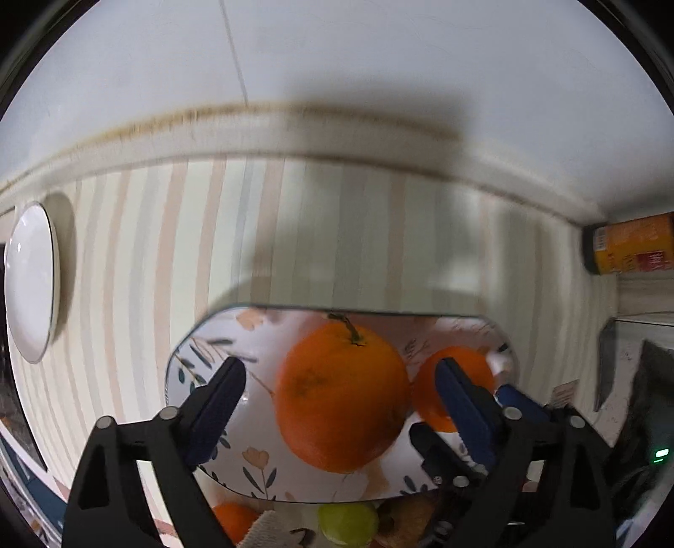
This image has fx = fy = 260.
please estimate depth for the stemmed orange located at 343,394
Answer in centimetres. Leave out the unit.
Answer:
10
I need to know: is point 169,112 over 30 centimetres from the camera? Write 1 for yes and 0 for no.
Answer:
0
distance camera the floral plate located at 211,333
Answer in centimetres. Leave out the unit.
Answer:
15
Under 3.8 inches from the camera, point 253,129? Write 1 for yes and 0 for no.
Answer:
0
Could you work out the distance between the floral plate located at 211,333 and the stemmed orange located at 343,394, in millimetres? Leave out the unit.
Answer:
97
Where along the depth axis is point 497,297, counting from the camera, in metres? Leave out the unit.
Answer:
0.20
